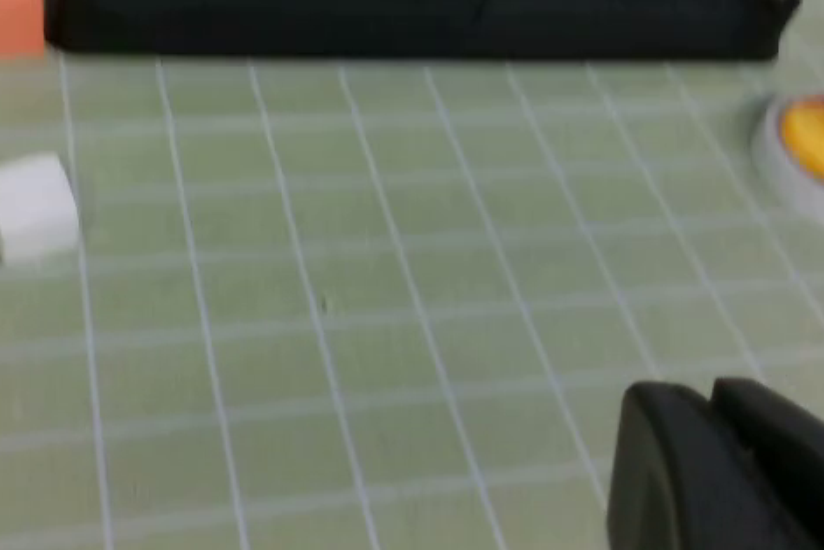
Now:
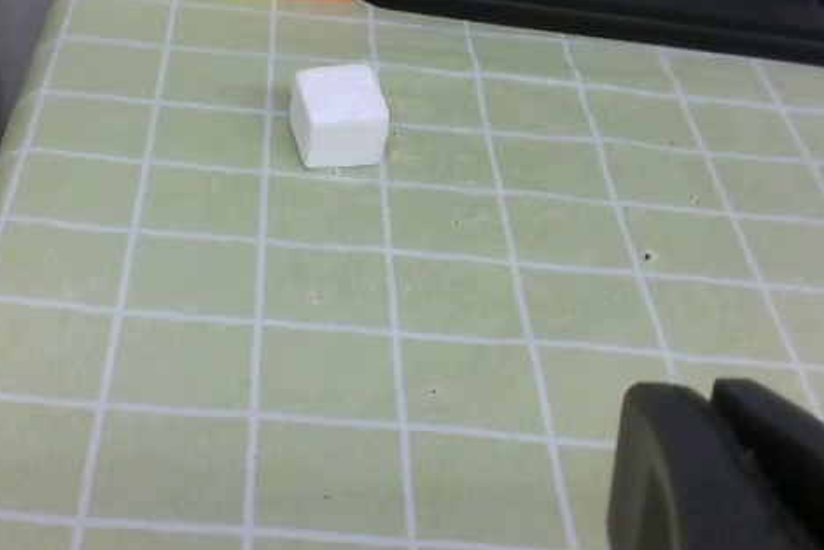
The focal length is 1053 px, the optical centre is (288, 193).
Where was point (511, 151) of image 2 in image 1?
[203, 209]
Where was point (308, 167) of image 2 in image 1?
[6, 264]
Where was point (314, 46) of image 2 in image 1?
[6, 116]
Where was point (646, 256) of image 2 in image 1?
[323, 304]
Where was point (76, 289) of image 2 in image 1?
out of view
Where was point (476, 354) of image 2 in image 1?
[174, 441]
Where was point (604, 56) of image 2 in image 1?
[288, 85]
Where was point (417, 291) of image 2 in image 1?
[118, 384]
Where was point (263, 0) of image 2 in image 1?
out of view
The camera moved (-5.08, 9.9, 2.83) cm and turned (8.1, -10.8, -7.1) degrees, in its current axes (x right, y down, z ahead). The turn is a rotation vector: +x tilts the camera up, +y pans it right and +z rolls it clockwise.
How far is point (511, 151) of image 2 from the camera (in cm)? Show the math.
In image 1: (203, 209)
Lens distortion: small
Without the rotation = (203, 209) rotated by (-8.1, 10.8, 7.1) degrees = (391, 361)
Parallax in y = 361 − 151 = 210 px
Pixels from centre = 361 − 193 = 168 px
Depth = (focal length × move down − pixels from centre × move ahead) / parallax = (1053 × 9.9 − 168 × 2.83) / 210 = (10424.7 − 475.44) / 210 = 9949.26 / 210 = 47.4 cm
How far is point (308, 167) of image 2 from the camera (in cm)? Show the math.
In image 1: (6, 264)
Lens distortion: small
Without the rotation = (6, 264) rotated by (-8.1, 10.8, 7.1) degrees = (192, 388)
Parallax in y = 388 − 167 = 221 px
Pixels from centre = 388 − 193 = 195 px
Depth = (focal length × move down − pixels from centre × move ahead) / parallax = (1053 × 9.9 − 195 × 2.83) / 221 = (10424.7 − 551.85) / 221 = 9872.85 / 221 = 44.7 cm
